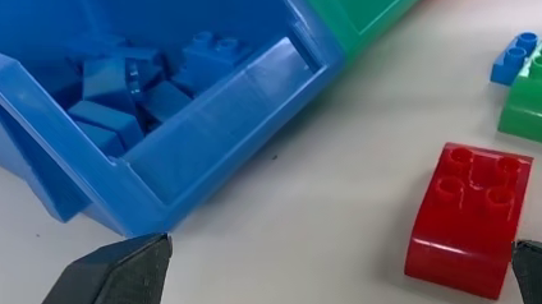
the red brick at <469, 216> range from camera (inches)	7
